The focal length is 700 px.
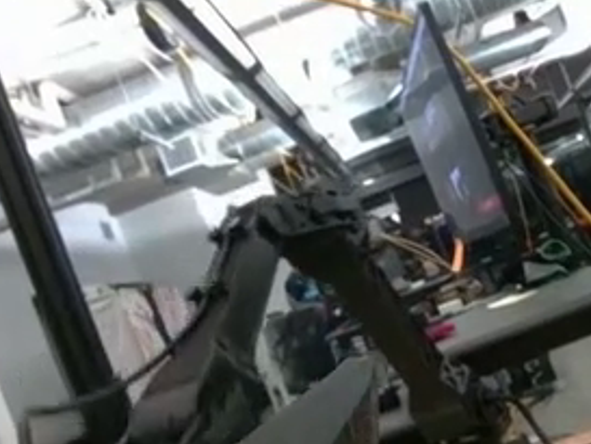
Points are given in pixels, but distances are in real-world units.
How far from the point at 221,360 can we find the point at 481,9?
464.1cm

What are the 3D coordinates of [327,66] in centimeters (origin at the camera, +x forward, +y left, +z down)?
(492.4, -24.4, -106.4)

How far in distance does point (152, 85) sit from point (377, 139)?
1.734 metres

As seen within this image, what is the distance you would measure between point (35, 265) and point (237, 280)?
355 millimetres

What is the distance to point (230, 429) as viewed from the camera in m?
0.435

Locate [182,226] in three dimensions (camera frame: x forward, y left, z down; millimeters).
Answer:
(5843, 854, 44)

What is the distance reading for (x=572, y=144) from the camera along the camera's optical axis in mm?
5374

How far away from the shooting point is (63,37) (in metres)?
4.169

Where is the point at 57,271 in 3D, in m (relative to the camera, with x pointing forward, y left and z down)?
(0.811, 0.248, 0.055)

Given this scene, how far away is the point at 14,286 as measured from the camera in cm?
561.8

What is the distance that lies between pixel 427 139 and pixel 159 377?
3.323 feet

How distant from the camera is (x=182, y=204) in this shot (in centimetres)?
587.1

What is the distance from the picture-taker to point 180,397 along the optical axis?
0.452 meters

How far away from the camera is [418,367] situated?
2.306 feet

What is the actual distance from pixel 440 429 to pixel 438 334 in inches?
20.42

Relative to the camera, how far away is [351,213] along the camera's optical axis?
0.643 m

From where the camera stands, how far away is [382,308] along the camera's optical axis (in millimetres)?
682

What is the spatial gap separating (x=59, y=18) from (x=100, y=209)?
2047mm
